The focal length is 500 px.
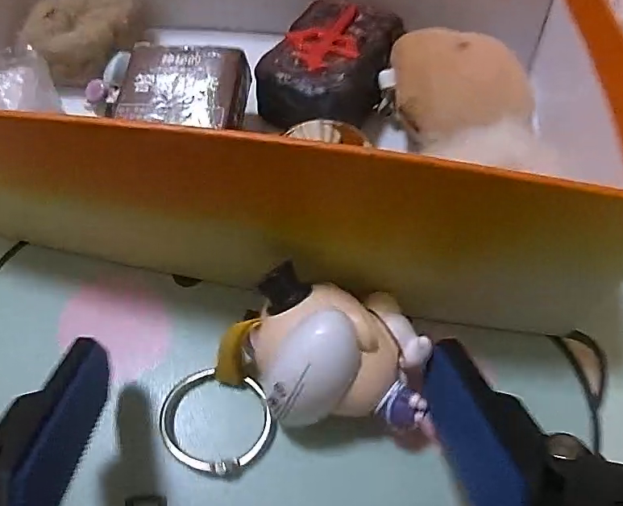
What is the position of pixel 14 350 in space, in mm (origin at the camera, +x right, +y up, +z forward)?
(-88, -31, 129)

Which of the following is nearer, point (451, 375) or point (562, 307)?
point (451, 375)

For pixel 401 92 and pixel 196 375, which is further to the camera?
pixel 401 92

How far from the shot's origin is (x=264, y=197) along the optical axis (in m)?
0.096

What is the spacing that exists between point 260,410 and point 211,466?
0.065 feet

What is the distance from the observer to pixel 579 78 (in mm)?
139

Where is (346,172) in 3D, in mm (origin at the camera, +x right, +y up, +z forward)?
(6, 14, 86)

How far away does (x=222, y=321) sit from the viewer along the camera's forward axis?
138 millimetres

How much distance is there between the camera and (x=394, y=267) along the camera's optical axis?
112mm

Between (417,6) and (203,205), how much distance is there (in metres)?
0.131

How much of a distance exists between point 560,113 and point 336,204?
10.9cm

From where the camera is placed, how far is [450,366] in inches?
3.89

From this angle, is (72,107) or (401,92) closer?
(401,92)

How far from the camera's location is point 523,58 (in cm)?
18.3

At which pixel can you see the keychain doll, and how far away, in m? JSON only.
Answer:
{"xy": [330, 360], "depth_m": 0.099}

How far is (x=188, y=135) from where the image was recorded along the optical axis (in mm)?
84

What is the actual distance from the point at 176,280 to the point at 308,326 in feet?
0.187

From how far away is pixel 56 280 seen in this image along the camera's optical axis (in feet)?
0.465
